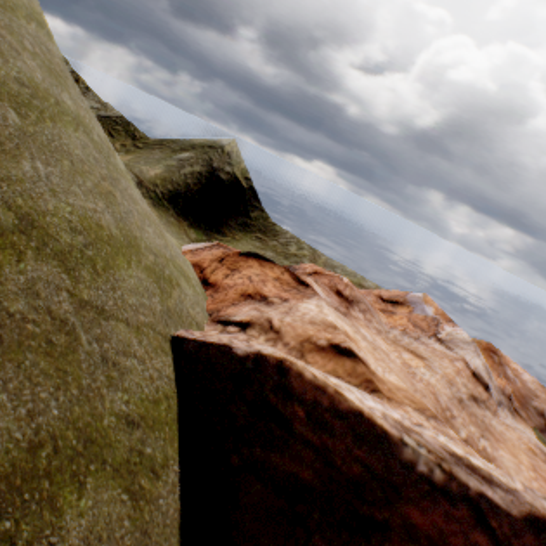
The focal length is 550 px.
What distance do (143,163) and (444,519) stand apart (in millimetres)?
24470

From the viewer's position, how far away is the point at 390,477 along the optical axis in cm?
1160

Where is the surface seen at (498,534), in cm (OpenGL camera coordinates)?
(408, -472, -1171)

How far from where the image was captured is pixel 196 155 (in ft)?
103

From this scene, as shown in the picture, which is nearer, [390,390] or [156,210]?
[390,390]

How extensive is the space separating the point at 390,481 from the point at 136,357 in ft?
17.7

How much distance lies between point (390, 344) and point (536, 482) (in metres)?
5.64

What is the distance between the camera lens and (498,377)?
1021 inches

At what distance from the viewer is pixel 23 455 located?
7902mm

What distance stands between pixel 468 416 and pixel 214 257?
9.34 metres

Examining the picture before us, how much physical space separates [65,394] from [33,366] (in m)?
0.71

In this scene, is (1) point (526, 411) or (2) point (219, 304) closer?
(2) point (219, 304)

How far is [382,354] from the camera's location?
17.1 meters

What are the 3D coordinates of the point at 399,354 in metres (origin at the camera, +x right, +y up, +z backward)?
(3.93, -2.44, -18.96)

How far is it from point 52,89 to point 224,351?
7231 mm

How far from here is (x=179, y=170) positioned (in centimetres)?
3036

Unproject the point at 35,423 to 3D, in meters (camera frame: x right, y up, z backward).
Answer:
(-3.51, -2.16, -8.20)

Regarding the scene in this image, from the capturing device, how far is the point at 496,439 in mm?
19486

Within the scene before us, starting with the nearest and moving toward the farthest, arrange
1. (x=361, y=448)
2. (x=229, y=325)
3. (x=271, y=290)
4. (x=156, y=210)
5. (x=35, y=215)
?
(x=35, y=215), (x=361, y=448), (x=229, y=325), (x=271, y=290), (x=156, y=210)

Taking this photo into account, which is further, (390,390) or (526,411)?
(526,411)

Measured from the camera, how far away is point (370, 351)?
52.9ft

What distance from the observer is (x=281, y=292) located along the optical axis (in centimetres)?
1669

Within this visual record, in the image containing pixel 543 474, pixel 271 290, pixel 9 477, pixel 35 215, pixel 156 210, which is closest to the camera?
pixel 9 477
